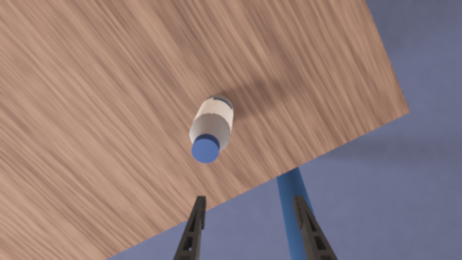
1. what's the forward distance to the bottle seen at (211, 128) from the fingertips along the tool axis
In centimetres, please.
14.3 cm
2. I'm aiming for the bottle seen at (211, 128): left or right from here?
left
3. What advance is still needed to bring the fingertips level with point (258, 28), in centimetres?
26.5 cm
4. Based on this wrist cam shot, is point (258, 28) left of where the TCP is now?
no
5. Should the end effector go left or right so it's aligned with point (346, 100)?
right
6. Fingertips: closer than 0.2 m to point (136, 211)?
no
